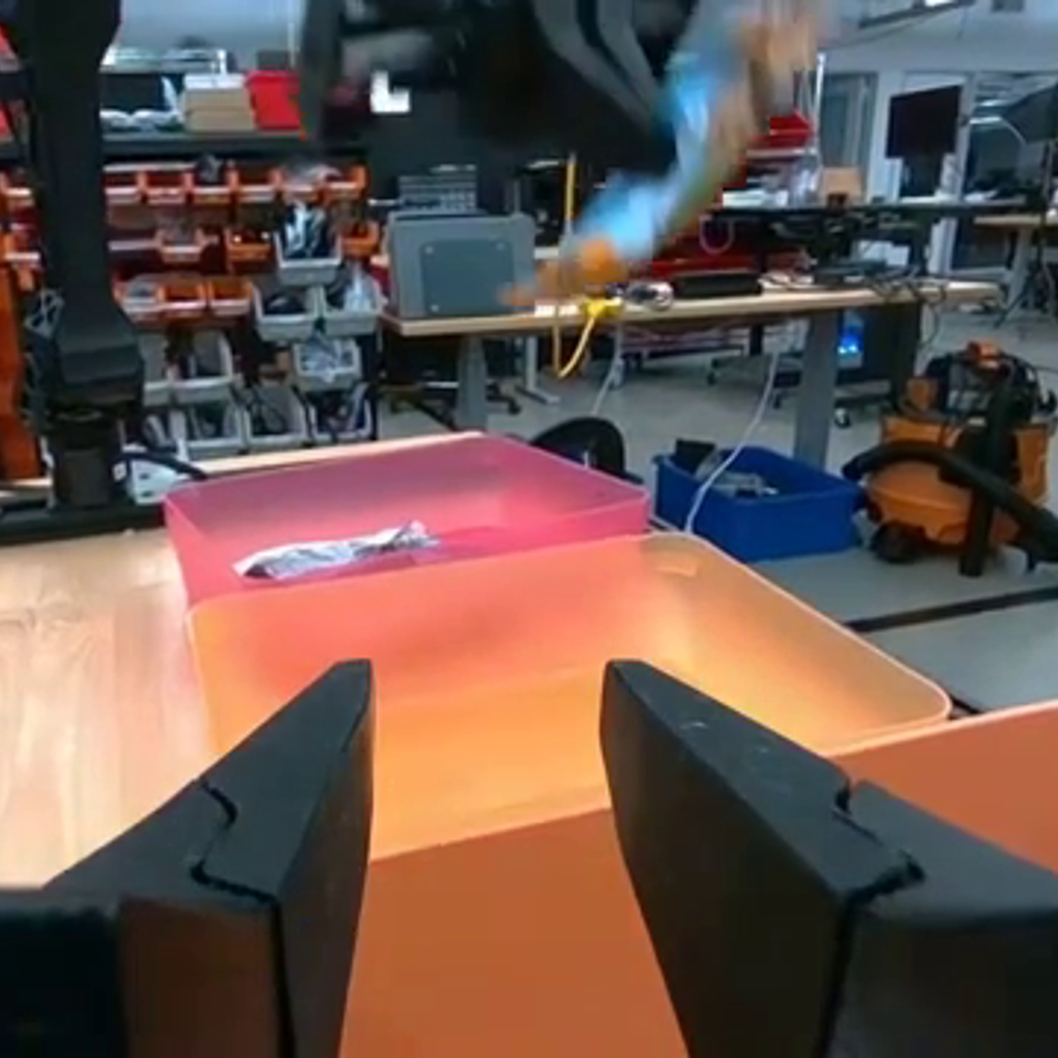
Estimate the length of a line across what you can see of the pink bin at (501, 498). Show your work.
Actual span ≈ 26.9 cm
Opposite edges: (175, 545), (611, 476)
Span in the image = √((611 − 175)² + (545 − 476)²) = 441 px
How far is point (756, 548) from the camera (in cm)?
275.3
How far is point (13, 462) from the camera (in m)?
2.545
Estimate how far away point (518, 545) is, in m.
0.522
